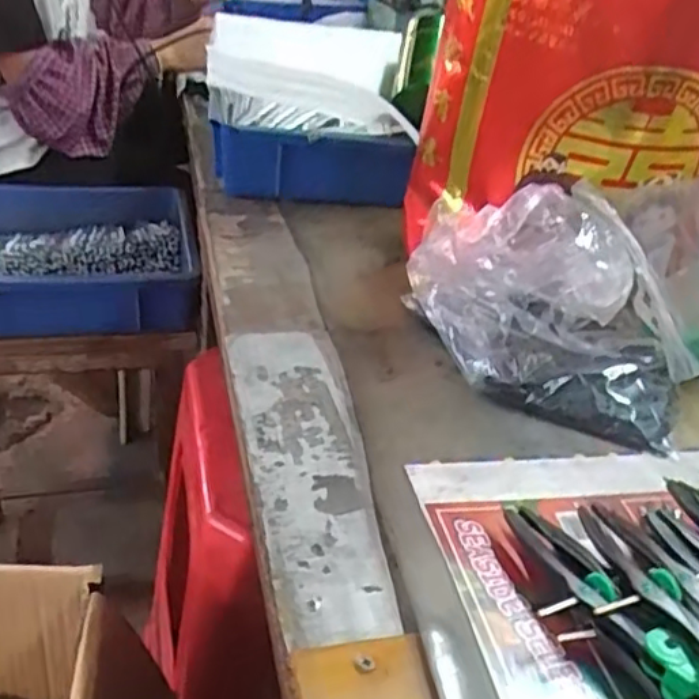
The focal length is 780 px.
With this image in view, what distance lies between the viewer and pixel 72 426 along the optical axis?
155.1cm

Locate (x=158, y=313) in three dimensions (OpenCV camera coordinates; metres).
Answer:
(-0.215, -0.040, 0.872)

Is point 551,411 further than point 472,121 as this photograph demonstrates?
No

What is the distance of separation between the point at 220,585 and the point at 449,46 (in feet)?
1.48

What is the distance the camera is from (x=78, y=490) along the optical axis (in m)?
1.31

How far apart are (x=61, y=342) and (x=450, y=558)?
2.043 ft

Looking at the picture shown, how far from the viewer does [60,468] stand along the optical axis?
56.59 inches

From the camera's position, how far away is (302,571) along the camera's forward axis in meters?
0.38

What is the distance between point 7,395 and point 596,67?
142.6cm

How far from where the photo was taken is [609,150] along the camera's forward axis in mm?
565

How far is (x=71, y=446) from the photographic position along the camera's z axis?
58.96 inches

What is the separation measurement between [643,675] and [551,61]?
393 mm

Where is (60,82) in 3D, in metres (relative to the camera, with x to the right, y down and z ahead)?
(-0.450, -0.415, 1.216)

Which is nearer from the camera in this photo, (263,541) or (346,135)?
(263,541)

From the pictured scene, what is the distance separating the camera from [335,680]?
12.96 inches

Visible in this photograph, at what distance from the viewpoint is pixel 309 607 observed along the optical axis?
1.196ft

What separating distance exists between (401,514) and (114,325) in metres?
0.56

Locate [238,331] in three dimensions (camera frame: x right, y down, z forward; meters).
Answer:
(-0.085, -0.014, 0.594)

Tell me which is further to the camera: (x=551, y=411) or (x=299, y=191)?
(x=299, y=191)

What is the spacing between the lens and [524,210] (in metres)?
0.51

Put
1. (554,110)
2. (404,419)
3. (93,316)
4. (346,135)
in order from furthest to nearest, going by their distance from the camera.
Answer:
(93,316) > (346,135) > (554,110) > (404,419)

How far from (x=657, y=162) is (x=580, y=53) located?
0.10m

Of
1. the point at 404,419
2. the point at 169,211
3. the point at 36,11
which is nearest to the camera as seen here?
the point at 404,419
